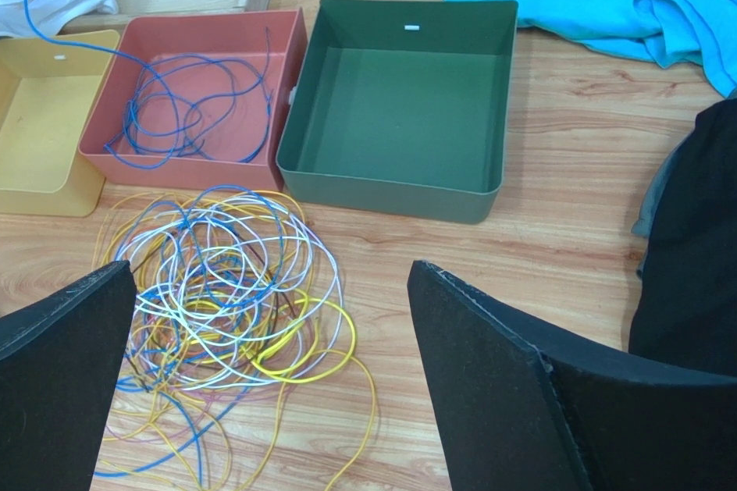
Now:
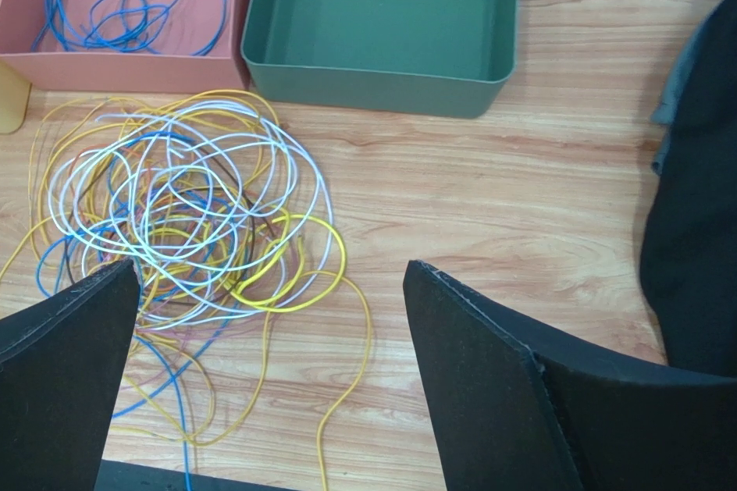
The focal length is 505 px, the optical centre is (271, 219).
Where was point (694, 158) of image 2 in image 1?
[668, 267]
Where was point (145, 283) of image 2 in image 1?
[179, 347]
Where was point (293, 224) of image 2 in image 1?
[310, 306]
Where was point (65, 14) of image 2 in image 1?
[138, 125]
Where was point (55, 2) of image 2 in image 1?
[131, 116]
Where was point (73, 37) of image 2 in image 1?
[143, 144]
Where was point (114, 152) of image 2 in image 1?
[165, 232]
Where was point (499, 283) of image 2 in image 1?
hidden
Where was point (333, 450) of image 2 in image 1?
out of view
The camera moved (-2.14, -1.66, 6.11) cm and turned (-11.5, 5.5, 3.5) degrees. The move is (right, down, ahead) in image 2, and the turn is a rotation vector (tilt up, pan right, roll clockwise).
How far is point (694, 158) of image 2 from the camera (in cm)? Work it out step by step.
Same point in image 1: (668, 267)
Lens distortion: small
Corrected for the turn = (668, 267) rotated by (11.5, -5.5, -3.5) degrees = (596, 144)
Disparity in x = 596 - 694 = -98 px
Pixels from centre = 596 - 271 = 325 px
Depth = (focal length × move right - pixels from centre × move ahead) / disparity = (505 × (-2.14) - 325 × 6.11) / (-98) = (-1080.7 - 1985.75) / (-98) = -3066.45 / (-98) = 31.3 cm
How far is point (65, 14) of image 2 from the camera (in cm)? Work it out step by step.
Same point in image 1: (138, 125)
Lens distortion: small
Corrected for the turn = (138, 125) rotated by (11.5, -5.5, -3.5) degrees = (65, 20)
Disparity in y = 20 - 14 = 6 px, too small to triangulate
Depth ≈ 45.3 cm
